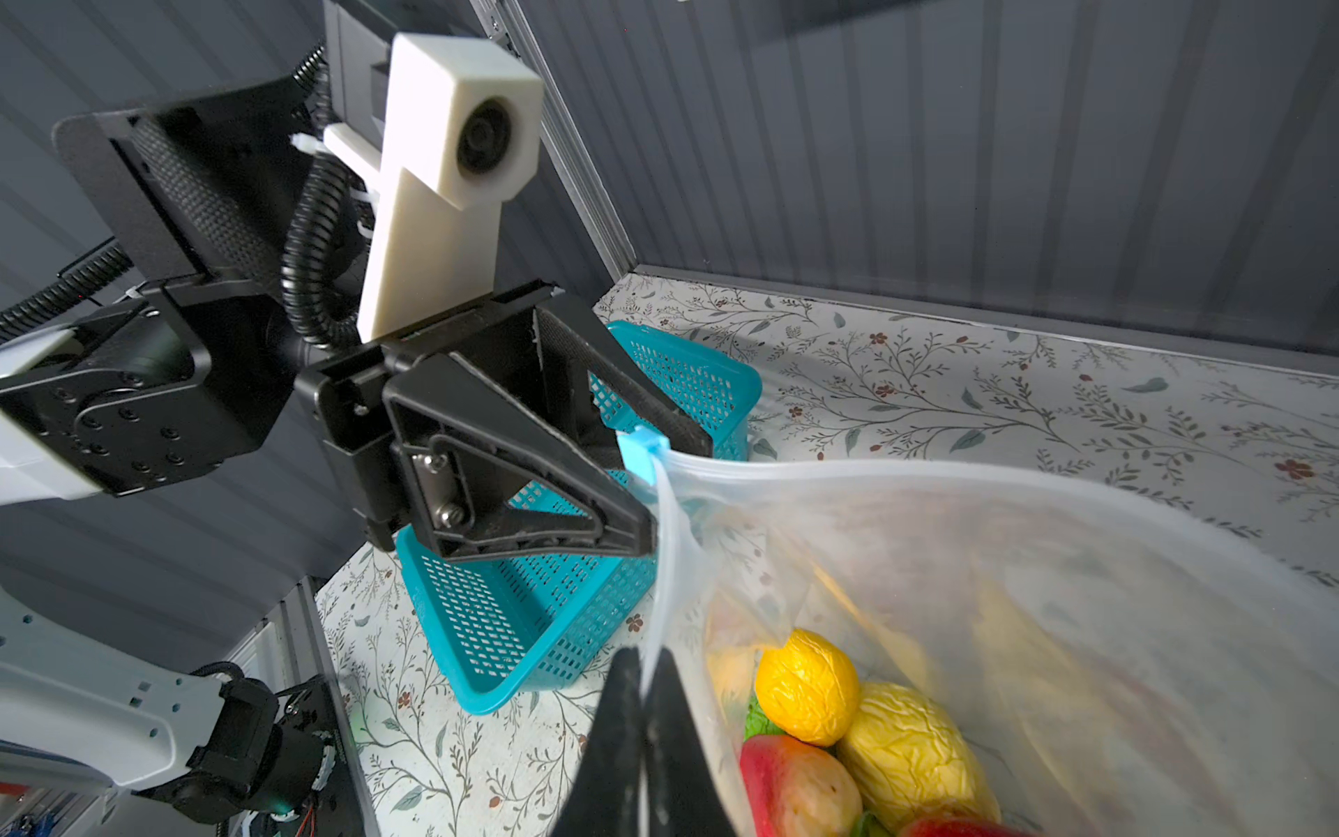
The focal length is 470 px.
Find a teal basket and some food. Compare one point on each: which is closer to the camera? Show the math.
Teal basket: at (518, 620), depth ~ 49.1 cm
Food: at (797, 782), depth ~ 22.7 cm
Comparison: 22.7 < 49.1
Closer: food
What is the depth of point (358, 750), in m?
0.485
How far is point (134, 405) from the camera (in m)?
0.180
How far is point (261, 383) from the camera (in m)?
0.206
